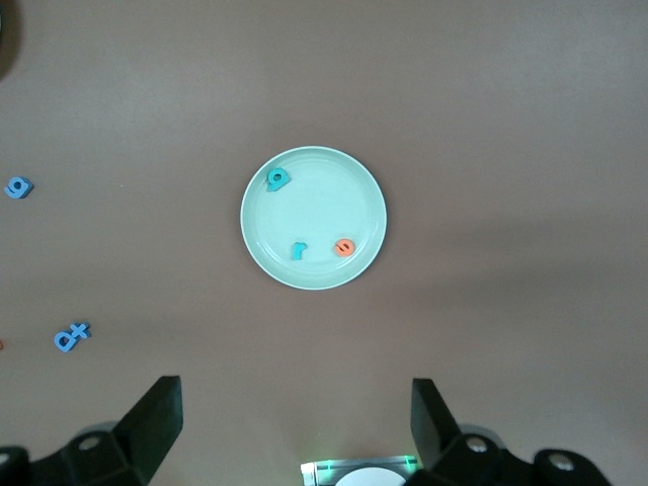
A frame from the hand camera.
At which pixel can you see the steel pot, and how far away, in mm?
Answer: This image doesn't seem to have a steel pot in it.
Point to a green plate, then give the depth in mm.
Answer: (313, 218), 554 mm
